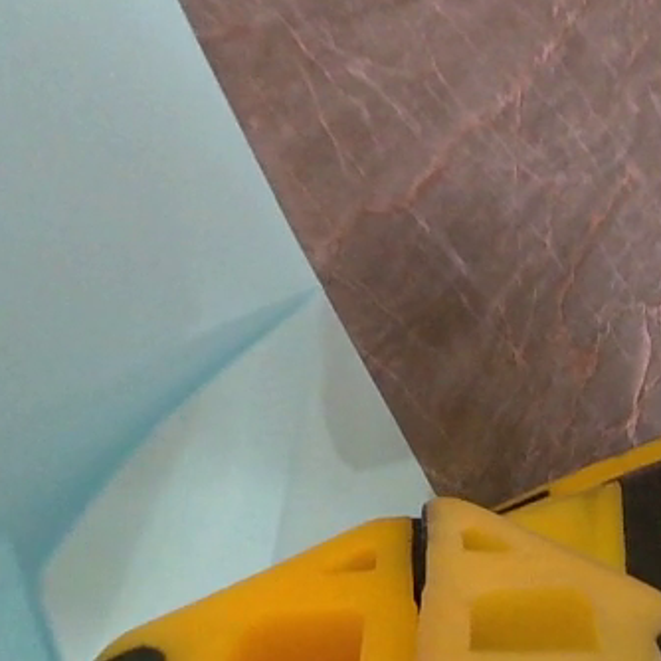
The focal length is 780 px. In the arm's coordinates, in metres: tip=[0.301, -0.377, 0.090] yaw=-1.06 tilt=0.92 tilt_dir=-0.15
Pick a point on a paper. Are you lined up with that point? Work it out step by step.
Paper: at (20, 179)
Where the gripper would land if lowered straight down: (194, 507)
Gap right in the image ~ -0.037 m
Gap up in the image ~ 0.059 m
Image right, in the arm's axes = (cos(yaw), sin(yaw)) = (cos(-1.06), sin(-1.06)) = (0.489, -0.872)
Image up, in the arm's axes = (-sin(yaw), cos(yaw)) = (0.872, 0.489)
Move = gap right * image right + gap up * image up = -0.037 * (0.489, -0.872) + 0.059 * (0.872, 0.489) = (0.033, 0.061) m
Goal = tip + move = (0.301, -0.377) + (0.033, 0.061) = (0.334, -0.316) m
Length of the move = sqrt(0.033**2 + 0.061**2) = 0.069 m
Lined up (within 0.02 m)? 0.069 >= 0.02, so no
